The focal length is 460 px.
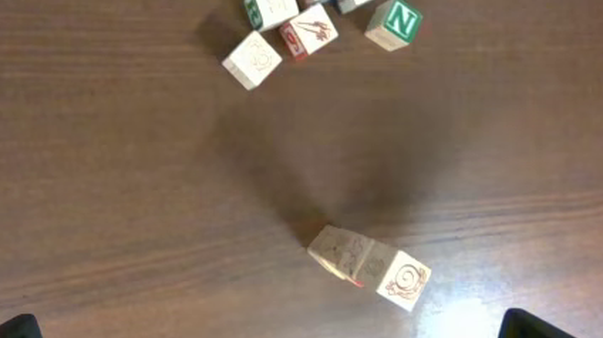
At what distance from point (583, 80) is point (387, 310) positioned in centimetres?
32.5

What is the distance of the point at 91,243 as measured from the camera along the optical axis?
340 mm

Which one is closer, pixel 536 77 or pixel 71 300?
pixel 71 300

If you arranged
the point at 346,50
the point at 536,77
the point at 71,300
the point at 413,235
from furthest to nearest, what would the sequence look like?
the point at 536,77 > the point at 413,235 > the point at 346,50 > the point at 71,300

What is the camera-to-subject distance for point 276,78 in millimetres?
388

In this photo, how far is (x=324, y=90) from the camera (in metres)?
0.404

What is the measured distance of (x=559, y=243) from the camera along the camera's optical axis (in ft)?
1.647

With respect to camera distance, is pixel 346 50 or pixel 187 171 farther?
pixel 346 50

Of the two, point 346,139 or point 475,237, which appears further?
point 475,237

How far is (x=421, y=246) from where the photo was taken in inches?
17.39

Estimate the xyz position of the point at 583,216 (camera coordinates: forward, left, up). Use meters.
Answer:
(0.513, -0.303, -0.051)

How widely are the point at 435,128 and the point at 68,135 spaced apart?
1.047 ft

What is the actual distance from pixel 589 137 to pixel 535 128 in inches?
2.98

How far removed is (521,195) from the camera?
0.482 m

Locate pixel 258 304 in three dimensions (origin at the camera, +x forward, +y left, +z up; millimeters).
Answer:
(387, 37, -115)

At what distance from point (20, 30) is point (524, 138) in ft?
1.517

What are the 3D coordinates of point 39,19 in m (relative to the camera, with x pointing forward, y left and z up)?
(0.324, 0.191, 0.110)

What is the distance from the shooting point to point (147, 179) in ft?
1.160

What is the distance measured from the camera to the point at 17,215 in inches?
12.67

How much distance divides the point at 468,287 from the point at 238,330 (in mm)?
232

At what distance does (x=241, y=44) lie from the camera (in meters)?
0.344

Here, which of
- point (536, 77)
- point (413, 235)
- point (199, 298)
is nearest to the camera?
point (199, 298)

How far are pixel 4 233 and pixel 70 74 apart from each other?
0.412 feet
